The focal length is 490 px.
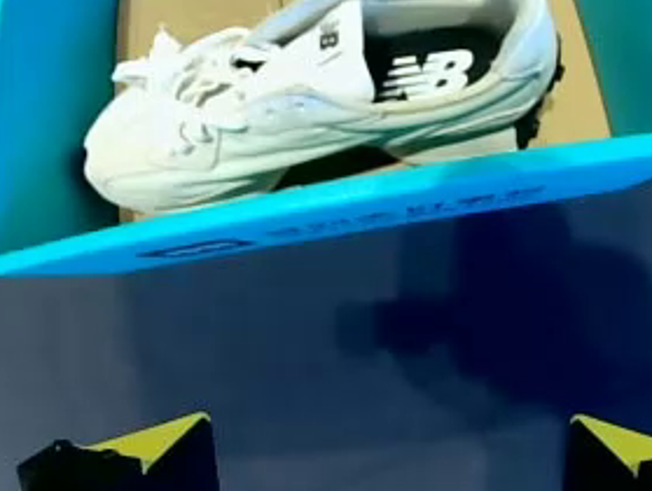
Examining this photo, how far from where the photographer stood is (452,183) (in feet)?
0.563

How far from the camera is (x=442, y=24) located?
0.813ft

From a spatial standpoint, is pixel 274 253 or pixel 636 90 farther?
pixel 274 253

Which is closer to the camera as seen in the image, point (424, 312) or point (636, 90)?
point (636, 90)

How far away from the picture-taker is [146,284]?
347 millimetres

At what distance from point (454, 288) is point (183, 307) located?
0.616ft

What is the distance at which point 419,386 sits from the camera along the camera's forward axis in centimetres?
30.5

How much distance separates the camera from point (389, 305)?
0.310 m

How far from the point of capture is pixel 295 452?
0.321m

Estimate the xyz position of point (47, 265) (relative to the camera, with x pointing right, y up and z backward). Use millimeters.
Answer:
(-139, -10, -216)

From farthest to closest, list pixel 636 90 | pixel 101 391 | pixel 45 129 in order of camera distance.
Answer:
pixel 101 391 → pixel 45 129 → pixel 636 90

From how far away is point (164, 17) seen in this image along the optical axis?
349 mm

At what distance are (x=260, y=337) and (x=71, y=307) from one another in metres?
0.169

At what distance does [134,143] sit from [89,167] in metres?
0.045

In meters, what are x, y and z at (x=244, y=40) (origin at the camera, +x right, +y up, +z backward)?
(-0.043, 0.102, -0.230)

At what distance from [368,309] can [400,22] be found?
0.176m

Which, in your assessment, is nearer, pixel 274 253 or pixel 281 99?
pixel 281 99

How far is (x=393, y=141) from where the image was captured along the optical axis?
233 millimetres

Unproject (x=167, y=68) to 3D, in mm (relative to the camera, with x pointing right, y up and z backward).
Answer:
(-87, 93, -241)

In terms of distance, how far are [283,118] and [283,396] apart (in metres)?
0.192

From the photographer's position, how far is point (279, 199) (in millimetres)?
181

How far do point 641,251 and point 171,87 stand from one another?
304 mm

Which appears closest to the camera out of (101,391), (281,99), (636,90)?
(281,99)
